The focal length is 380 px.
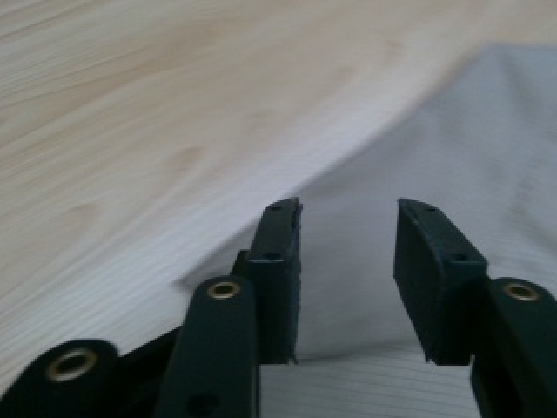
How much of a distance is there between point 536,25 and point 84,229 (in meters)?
0.25

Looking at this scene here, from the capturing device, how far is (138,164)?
171mm

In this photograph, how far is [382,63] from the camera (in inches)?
7.43

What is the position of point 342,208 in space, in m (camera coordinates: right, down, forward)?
(0.027, 0.000, 0.160)

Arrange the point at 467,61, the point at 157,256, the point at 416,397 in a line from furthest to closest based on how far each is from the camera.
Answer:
the point at 467,61 → the point at 157,256 → the point at 416,397

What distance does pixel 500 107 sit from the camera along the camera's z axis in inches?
6.93

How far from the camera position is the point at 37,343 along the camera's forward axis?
0.473 ft

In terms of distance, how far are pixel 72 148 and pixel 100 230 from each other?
0.04 m

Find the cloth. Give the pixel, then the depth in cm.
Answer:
[484, 147], 16.8 cm

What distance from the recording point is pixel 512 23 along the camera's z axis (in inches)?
7.75

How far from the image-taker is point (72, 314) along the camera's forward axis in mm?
148

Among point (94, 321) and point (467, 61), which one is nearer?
point (94, 321)

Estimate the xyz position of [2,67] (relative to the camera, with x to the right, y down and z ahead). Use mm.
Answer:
(-133, -69, 195)

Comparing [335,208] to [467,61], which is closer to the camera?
[335,208]

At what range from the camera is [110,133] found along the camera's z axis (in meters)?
0.18

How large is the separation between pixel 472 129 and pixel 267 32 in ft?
0.38

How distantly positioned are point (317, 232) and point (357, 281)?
2.6 centimetres

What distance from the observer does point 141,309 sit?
147 mm
